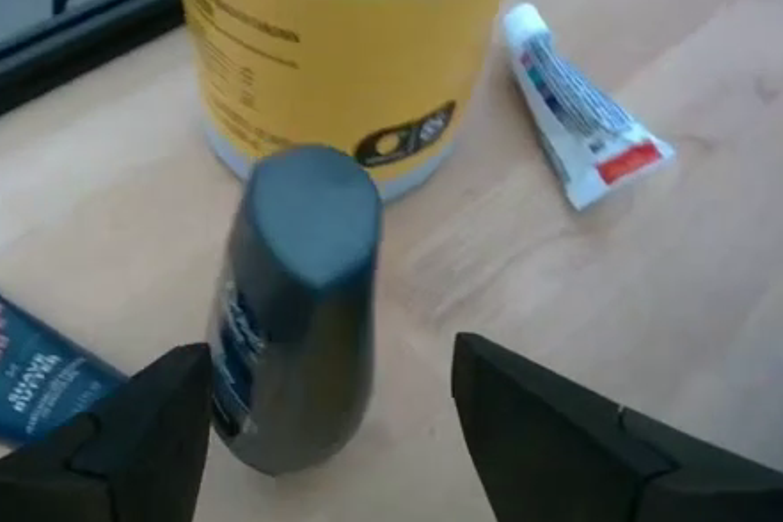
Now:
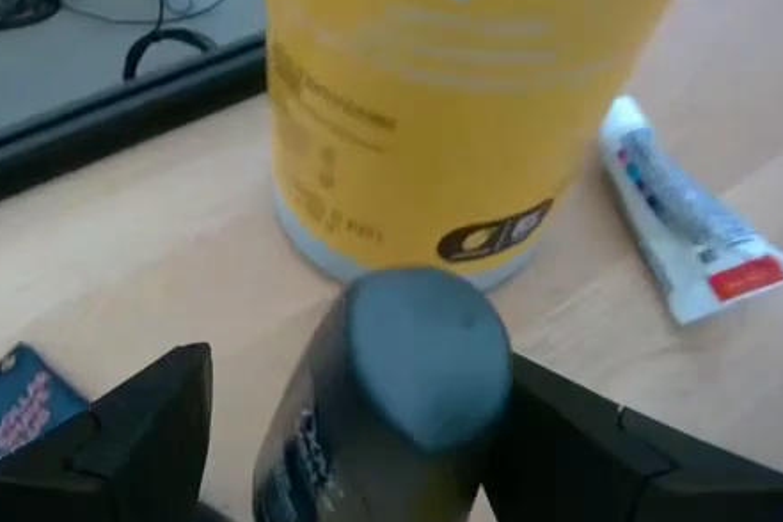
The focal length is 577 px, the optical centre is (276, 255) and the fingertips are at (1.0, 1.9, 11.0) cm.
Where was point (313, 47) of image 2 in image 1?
out of view
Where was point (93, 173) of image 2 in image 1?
[27, 113]
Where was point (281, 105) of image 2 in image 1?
[197, 31]
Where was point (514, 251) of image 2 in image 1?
[426, 153]
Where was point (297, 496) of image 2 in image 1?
[232, 363]
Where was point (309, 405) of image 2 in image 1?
[230, 277]
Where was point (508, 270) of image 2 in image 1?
[424, 173]
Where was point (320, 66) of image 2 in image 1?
out of view
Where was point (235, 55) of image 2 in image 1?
out of view
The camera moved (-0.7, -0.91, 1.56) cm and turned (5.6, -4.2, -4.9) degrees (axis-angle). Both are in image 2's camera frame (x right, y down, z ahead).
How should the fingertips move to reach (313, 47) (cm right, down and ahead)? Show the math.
Same point in image 1: out of view, so can't triangulate
Depth ≈ 14.4 cm
Right of the camera = (x - centre x) · depth / focal length = (313 - 276) · 14.4 / 577 = 0.9 cm
Down from the camera = (y - centre y) · depth / focal length = (47 - 255) · 14.4 / 577 = -5.2 cm
Offset = (right, down, depth) - fingertips = (0.9, -5.2, 14.4) - (1.0, 1.9, 11.0) = (-0.1, -7.1, 3.4) cm
Would closing now pinch that exact spot? no
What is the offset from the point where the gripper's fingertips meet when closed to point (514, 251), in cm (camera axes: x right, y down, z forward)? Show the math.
Same point in image 1: (426, 153)
Lens distortion: small
With the camera's turn undone = (426, 153) rotated by (-5.6, 4.2, 4.9) degrees = (476, 224)
Parallax in x = 476 - 514 = -38 px
Pixels from centre = 476 - 276 = 200 px
Depth = (focal length · move right - pixels from centre · move ahead) / parallax = (577 · (-0.7) - 200 · 1.56) / (-38) = (-403.9 - 312) / (-38) = -715.9 / (-38) = 18.8 cm
Right of the camera = (x - centre x) · depth / focal length = (514 - 276) · 18.8 / 577 = 7.8 cm
Down from the camera = (y - centre y) · depth / focal length = (251 - 255) · 18.8 / 577 = -0.1 cm
Offset = (right, down, depth) - fingertips = (7.8, -0.1, 18.8) - (1.0, 1.9, 11.0) = (6.8, -2.0, 7.8) cm
Would closing now pinch that exact spot? no
